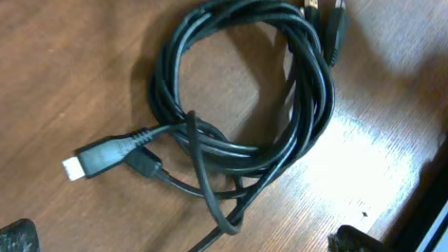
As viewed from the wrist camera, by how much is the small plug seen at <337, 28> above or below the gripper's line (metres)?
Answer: up 0.040 m
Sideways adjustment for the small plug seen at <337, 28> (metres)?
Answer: right 0.109 m
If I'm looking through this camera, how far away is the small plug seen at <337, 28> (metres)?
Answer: about 0.227 m
